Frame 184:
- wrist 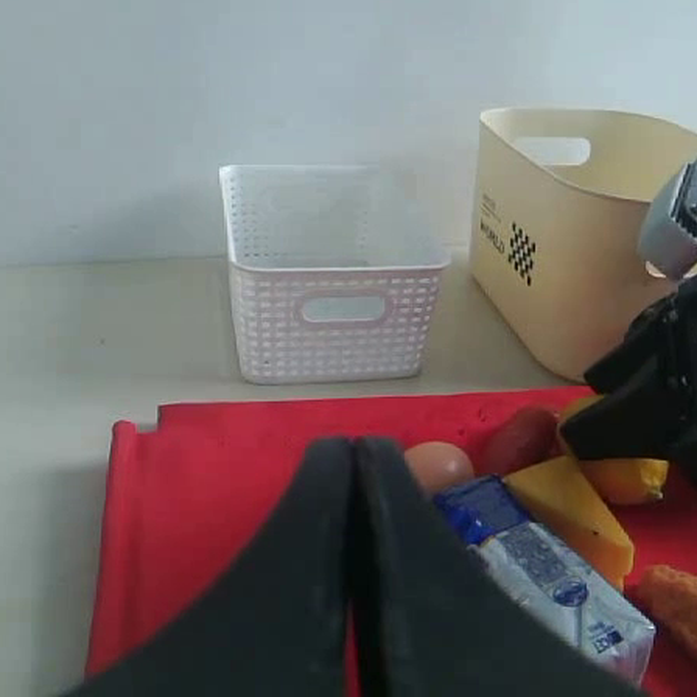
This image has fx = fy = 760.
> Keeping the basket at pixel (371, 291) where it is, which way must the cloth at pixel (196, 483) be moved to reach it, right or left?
right
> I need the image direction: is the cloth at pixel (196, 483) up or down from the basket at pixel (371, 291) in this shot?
down
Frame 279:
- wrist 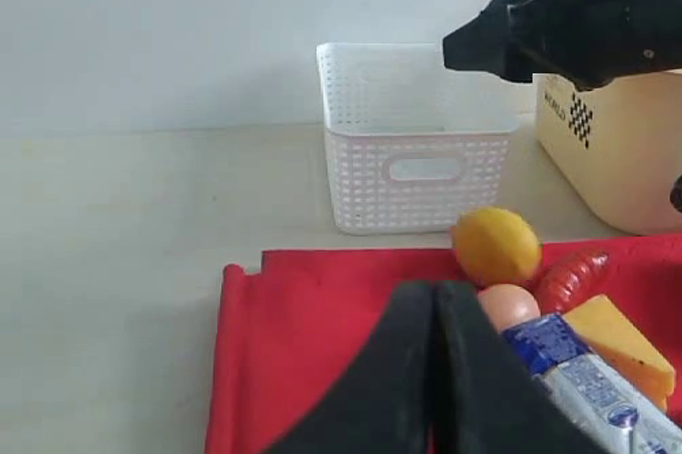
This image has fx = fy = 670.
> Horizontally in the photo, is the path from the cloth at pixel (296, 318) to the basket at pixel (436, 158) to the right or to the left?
right
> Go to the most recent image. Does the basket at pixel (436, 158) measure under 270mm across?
yes
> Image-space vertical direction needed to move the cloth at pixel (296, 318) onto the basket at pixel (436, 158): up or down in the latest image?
up
